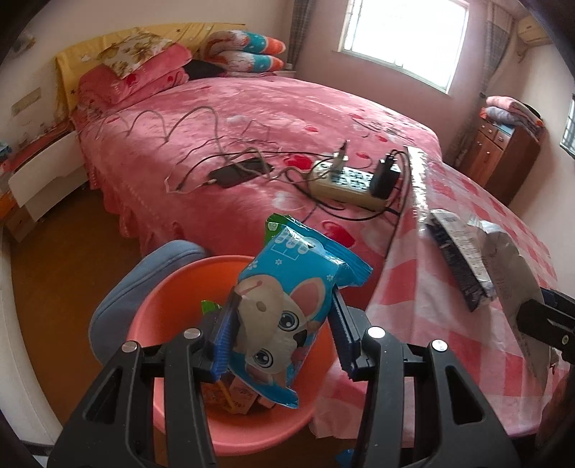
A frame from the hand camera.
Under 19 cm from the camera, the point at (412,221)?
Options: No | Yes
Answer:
No
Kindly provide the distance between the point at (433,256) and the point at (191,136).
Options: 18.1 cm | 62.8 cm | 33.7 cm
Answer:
62.8 cm
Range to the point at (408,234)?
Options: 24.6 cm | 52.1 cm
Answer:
24.6 cm
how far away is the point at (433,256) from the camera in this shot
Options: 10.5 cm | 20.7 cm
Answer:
20.7 cm
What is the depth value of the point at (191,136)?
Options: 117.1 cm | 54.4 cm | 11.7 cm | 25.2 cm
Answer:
54.4 cm
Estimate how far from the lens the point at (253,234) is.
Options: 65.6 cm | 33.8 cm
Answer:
33.8 cm
